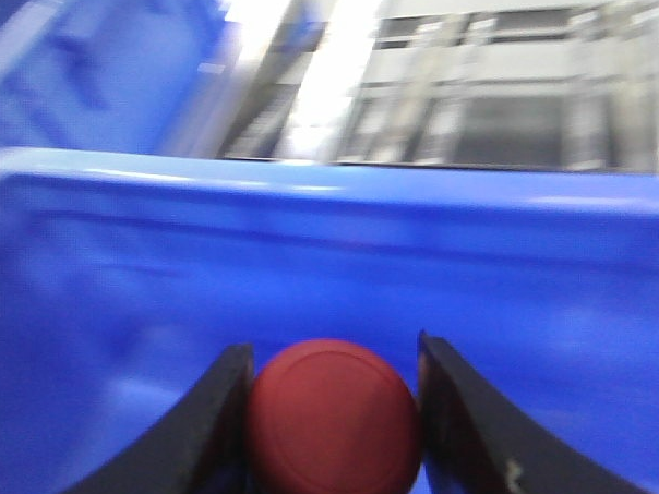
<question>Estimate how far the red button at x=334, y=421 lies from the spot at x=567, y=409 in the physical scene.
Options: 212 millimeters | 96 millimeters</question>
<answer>212 millimeters</answer>
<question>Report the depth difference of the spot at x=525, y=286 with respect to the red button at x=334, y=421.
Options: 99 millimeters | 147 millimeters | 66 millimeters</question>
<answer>99 millimeters</answer>
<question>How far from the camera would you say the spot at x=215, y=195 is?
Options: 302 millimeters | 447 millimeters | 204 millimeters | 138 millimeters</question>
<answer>204 millimeters</answer>
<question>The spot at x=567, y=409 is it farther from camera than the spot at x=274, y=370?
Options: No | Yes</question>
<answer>Yes</answer>
